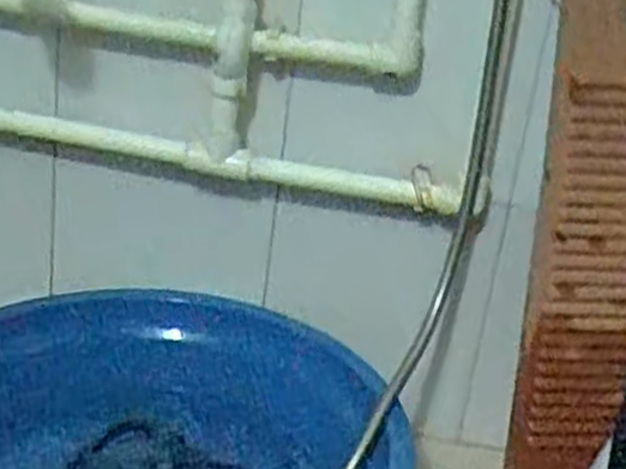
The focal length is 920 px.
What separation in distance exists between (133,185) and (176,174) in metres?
0.067

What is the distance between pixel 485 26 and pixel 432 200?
203 millimetres

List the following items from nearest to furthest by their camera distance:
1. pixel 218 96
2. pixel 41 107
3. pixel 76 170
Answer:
pixel 218 96
pixel 76 170
pixel 41 107

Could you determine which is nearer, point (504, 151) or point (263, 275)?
point (504, 151)

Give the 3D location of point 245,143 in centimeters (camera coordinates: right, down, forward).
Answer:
(-7.4, -10.0, 100.5)

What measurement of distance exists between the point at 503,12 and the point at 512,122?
13.3cm

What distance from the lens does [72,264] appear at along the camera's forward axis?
1214 mm

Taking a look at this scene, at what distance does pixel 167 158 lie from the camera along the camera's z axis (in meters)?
0.992

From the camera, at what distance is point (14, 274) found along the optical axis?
123.8 cm

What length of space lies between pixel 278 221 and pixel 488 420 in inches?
14.10

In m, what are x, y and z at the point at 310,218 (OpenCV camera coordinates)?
(-0.004, -0.018, 1.063)

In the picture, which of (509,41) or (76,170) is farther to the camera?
(76,170)

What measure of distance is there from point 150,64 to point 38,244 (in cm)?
31.1

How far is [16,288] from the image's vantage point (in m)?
1.266

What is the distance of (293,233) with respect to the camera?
1.079 metres

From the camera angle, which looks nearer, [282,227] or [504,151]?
[504,151]

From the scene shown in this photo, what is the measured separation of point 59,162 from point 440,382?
510mm

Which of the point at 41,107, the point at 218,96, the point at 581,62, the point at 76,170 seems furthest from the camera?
the point at 41,107

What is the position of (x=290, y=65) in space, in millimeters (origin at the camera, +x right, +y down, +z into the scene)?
(-24, -179, 970)

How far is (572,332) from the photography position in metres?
0.932

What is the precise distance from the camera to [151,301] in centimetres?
106.1

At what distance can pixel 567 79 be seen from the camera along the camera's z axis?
2.797 feet

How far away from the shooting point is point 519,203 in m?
1.028
